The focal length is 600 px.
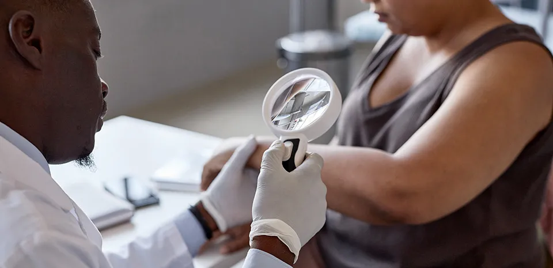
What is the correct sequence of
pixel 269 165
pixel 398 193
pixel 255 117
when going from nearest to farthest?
pixel 269 165 < pixel 398 193 < pixel 255 117

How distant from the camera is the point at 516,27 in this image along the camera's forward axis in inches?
45.2

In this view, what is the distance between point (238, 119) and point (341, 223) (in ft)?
7.62

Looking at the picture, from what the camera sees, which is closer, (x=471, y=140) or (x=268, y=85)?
(x=471, y=140)

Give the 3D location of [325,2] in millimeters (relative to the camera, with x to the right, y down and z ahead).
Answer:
(398, -1062, 4832)

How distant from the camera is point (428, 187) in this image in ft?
3.34

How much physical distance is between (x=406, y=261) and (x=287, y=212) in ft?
1.39

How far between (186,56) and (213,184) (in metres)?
2.70

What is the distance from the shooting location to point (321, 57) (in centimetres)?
281

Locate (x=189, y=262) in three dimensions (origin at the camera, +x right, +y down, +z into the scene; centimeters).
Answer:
(-16, 23, 109)

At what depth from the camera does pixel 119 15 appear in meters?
3.30

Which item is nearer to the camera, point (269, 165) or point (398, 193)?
point (269, 165)

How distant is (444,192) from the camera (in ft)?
3.36

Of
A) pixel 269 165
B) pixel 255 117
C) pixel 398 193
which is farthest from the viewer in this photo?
pixel 255 117

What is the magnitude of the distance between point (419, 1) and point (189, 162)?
0.62 m

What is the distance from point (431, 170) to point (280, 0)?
143 inches

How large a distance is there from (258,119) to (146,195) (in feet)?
7.64

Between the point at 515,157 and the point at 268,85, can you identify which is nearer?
the point at 515,157

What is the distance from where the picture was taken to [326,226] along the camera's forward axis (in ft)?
4.36

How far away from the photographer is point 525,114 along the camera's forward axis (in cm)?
107

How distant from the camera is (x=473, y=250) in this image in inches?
46.2

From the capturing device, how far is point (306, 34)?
3088mm

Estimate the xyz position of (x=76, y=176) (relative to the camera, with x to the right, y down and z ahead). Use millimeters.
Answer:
(-453, 97, 1353)
